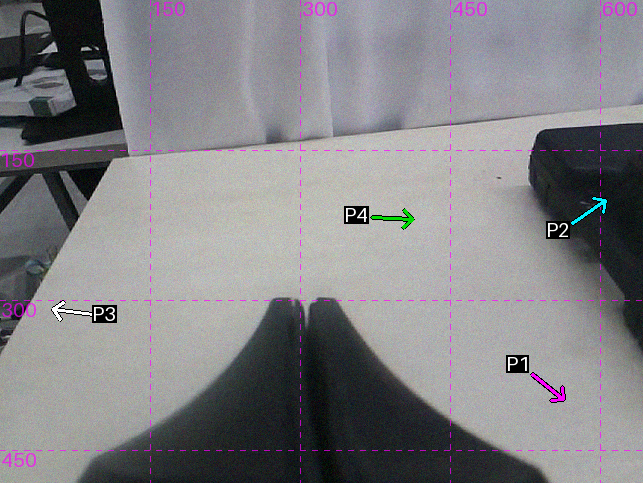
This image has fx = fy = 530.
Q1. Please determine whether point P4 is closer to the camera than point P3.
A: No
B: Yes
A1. A

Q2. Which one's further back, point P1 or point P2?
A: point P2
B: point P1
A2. A

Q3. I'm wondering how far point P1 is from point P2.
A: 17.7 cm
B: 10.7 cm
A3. A

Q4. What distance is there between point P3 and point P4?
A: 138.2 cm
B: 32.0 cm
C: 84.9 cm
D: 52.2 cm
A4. B

